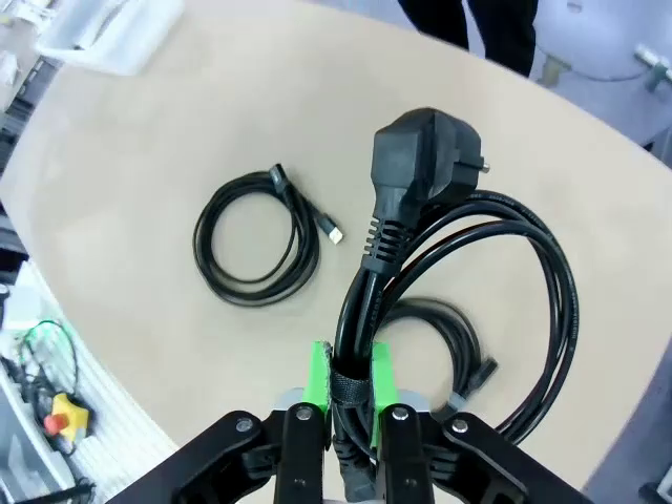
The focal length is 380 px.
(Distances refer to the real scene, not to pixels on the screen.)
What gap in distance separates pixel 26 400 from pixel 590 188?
1194mm

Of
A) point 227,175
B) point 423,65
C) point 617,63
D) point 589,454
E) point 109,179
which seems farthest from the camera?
point 617,63

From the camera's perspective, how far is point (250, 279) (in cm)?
41.3

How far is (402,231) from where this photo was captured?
12.9 centimetres

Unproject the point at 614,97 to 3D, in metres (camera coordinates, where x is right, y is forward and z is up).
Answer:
(1.125, 1.145, 0.673)

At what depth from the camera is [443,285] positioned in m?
0.360

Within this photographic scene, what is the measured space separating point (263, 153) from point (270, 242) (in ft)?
0.360

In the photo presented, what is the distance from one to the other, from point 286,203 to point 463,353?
0.239 m

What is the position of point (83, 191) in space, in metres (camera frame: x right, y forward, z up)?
(-0.423, 0.522, 0.117)

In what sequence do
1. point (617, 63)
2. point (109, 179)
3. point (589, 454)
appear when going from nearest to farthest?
point (589, 454), point (109, 179), point (617, 63)

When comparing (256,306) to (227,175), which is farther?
(227,175)

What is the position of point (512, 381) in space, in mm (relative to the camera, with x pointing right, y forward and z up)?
(168, 328, -115)

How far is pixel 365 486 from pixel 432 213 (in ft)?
0.390

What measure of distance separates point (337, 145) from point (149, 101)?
13.20 inches

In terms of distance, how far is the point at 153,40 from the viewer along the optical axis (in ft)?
1.677

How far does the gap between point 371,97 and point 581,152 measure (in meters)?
0.245

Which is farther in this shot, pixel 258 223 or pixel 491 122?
pixel 258 223

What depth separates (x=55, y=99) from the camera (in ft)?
2.007

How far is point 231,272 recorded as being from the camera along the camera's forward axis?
1.385ft

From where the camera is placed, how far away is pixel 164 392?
0.424 metres

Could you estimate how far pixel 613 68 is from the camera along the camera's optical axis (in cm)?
115.1

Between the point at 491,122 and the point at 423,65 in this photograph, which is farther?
the point at 423,65

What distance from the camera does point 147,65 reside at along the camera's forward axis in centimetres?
52.8
